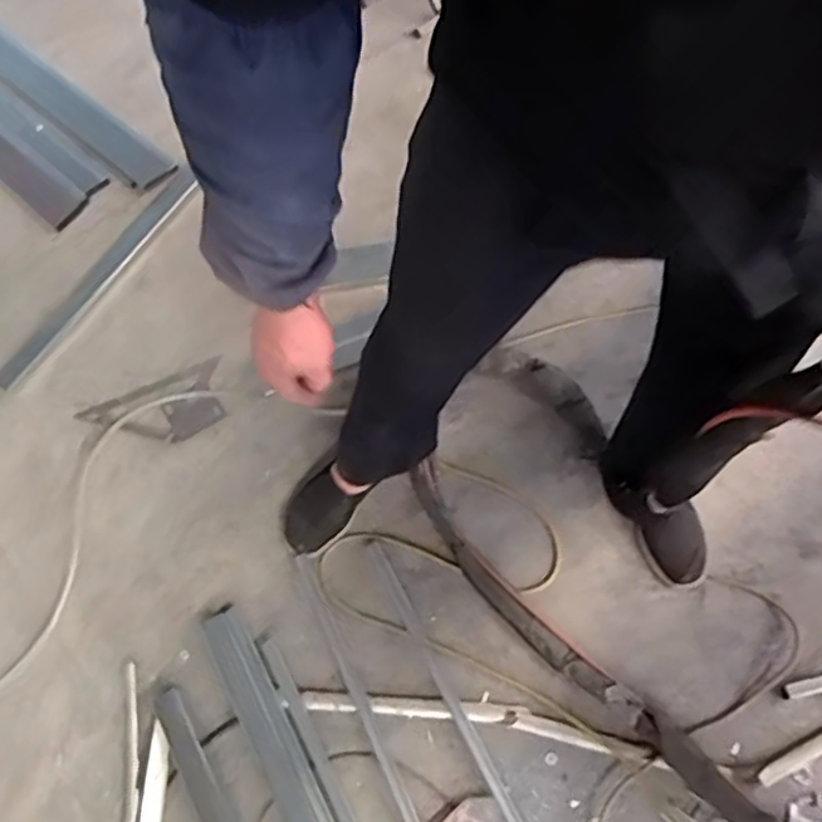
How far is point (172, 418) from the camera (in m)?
1.34
